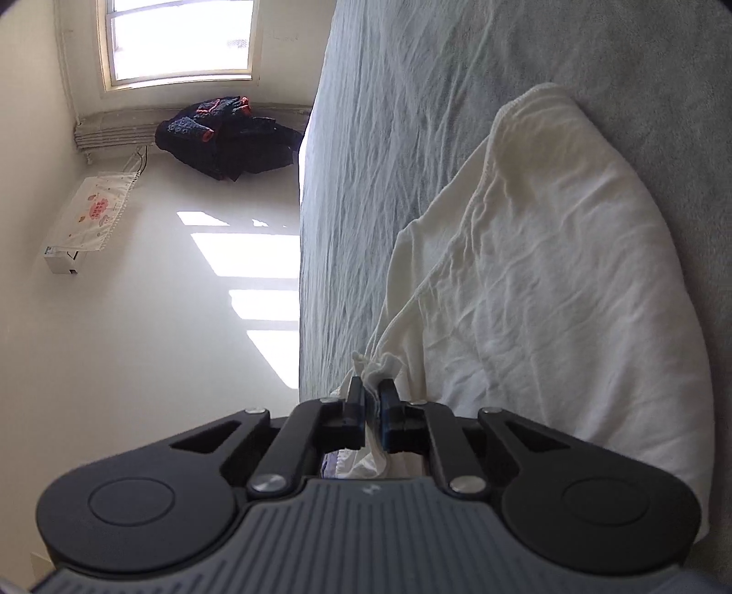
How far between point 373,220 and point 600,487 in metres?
0.401

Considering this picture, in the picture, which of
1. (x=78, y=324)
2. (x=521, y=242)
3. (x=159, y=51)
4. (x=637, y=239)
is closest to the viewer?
(x=637, y=239)

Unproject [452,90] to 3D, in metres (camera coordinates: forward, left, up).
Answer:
(0.216, -0.063, 0.162)

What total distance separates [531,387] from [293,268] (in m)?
2.144

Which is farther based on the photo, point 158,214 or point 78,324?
point 158,214

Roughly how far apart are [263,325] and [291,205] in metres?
1.011

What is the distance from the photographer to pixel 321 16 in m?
1.747

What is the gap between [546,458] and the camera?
0.062 m

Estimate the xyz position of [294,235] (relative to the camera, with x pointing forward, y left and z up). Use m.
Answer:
(2.320, 0.519, 0.482)

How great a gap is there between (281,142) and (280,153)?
0.284ft

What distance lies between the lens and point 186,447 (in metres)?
0.070

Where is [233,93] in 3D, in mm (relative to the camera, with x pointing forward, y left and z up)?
(2198, 1091, 1692)

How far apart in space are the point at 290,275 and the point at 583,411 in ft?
7.042

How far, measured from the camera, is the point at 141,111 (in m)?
2.048

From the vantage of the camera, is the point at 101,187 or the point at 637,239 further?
the point at 101,187

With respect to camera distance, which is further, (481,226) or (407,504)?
(481,226)

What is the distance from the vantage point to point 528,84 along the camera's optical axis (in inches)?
5.38

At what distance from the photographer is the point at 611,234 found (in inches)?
3.67

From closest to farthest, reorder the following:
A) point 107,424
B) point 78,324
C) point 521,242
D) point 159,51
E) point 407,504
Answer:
point 407,504, point 521,242, point 107,424, point 78,324, point 159,51

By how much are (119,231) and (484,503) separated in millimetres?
2671

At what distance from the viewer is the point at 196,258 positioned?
2020 millimetres

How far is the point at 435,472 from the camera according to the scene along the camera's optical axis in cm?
6.7

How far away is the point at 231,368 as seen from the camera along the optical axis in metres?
1.726
